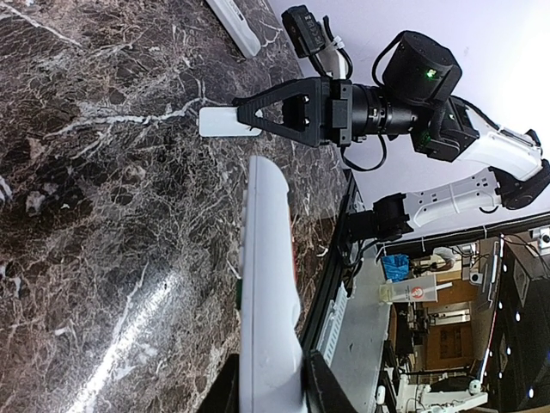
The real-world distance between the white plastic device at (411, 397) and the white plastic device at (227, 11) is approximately 122.2 centimetres.
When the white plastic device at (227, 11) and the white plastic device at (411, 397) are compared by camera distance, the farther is the white plastic device at (411, 397).
